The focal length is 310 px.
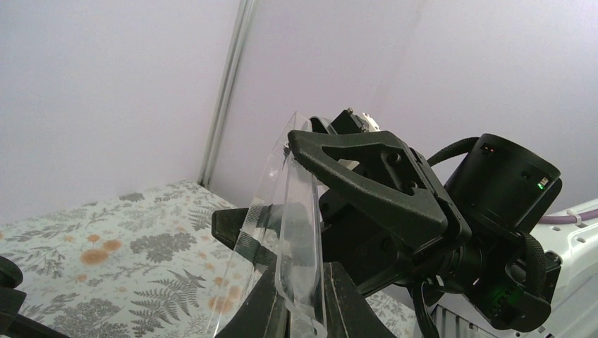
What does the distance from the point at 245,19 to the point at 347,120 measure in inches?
27.72

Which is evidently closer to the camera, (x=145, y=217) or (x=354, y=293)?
(x=354, y=293)

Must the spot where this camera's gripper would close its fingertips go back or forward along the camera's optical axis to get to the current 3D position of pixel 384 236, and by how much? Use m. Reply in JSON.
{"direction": "forward", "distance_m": 0.069}

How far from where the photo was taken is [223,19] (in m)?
0.764

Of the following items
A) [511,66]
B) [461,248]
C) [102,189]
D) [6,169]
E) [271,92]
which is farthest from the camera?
[271,92]

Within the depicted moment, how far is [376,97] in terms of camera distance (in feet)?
2.301

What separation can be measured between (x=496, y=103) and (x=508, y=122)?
4.4cm

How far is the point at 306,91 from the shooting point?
0.774 m

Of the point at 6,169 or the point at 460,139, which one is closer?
the point at 6,169

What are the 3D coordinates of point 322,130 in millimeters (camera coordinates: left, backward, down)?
(-17, -227, -28)

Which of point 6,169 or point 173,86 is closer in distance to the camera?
point 6,169

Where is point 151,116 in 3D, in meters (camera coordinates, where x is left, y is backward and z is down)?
(0.346, -0.705, -0.120)

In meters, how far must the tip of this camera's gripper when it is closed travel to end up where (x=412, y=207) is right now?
0.060

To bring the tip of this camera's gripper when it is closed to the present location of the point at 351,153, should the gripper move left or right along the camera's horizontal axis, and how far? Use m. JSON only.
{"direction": "right", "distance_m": 0.023}

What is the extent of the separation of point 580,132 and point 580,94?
0.226 ft

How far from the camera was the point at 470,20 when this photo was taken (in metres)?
0.602

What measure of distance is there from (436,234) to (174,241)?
61.1 cm

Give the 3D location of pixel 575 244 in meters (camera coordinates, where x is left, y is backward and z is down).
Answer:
(-0.236, -0.259, 0.066)

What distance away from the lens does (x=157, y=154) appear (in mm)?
770

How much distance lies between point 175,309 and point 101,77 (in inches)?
17.46

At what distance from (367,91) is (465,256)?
55.5cm

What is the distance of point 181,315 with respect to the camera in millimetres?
479

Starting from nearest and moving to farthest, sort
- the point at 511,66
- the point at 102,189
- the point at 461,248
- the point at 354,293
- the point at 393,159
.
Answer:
1. the point at 354,293
2. the point at 393,159
3. the point at 461,248
4. the point at 511,66
5. the point at 102,189

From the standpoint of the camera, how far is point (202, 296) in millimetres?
527

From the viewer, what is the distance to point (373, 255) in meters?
0.165

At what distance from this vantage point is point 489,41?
1.949 feet

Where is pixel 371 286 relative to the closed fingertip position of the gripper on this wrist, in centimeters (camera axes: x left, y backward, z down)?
(-3.7, -7.0, 3.0)
